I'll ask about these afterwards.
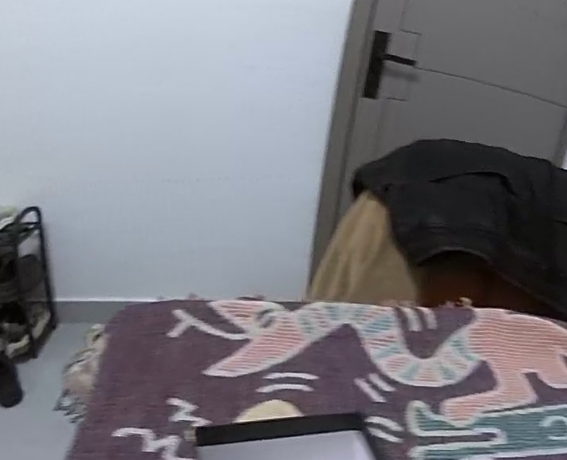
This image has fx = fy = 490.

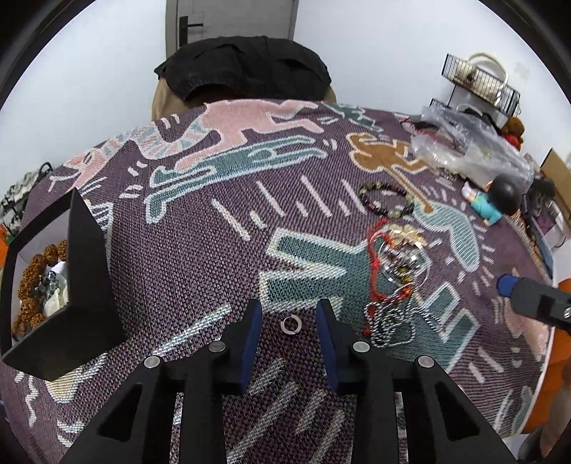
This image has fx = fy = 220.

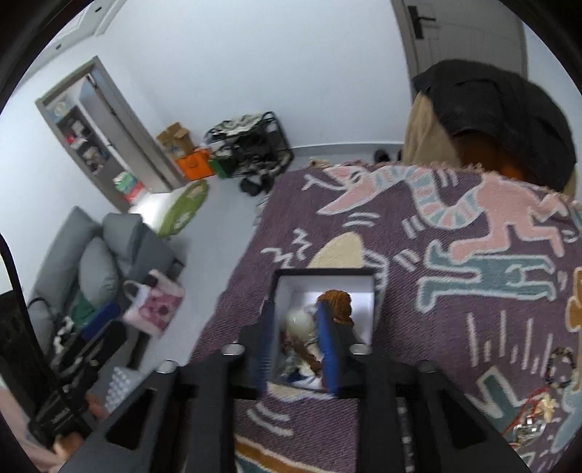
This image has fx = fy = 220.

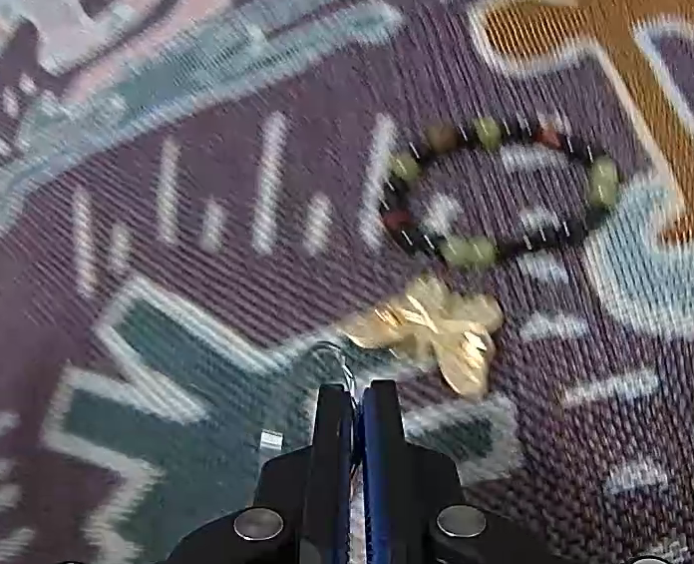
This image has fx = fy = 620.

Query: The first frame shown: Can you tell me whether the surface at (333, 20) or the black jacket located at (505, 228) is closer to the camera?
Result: black jacket located at (505, 228)
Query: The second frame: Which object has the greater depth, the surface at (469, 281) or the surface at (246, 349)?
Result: surface at (469, 281)
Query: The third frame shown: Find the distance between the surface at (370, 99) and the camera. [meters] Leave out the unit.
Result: 1.19
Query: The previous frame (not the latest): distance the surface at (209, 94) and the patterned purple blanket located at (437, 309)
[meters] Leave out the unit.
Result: 2.08
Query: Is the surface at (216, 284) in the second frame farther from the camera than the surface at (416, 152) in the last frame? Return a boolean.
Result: False
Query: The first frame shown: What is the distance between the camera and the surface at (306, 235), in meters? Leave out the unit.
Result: 1.79
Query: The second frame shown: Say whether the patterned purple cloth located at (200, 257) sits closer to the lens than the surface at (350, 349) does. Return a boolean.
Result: False
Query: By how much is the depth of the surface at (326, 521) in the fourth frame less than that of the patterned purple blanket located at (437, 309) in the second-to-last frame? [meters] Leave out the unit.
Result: 0.12
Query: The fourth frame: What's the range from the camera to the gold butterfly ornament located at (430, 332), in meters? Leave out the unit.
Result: 0.17
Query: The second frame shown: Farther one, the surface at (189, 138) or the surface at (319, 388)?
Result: surface at (189, 138)
